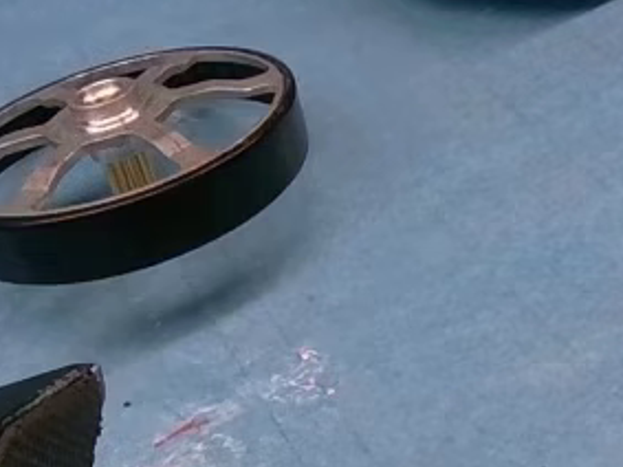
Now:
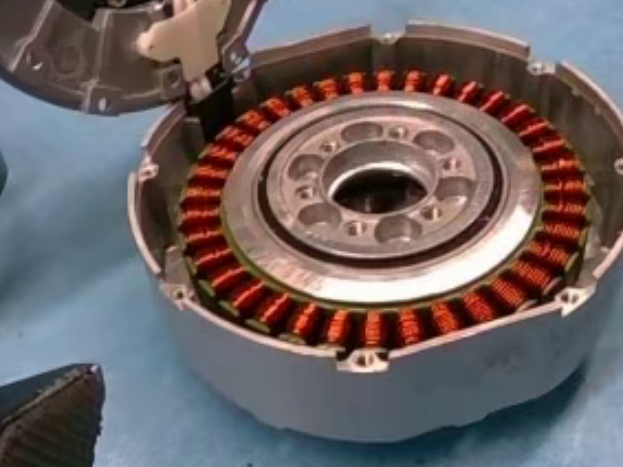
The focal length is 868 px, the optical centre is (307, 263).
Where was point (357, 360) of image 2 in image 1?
out of view
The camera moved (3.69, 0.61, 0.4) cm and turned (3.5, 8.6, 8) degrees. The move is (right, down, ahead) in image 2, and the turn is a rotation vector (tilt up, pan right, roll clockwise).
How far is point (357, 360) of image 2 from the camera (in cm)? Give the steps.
Same point in image 1: out of view, so can't triangulate
Depth by eye ≈ 13.9 cm
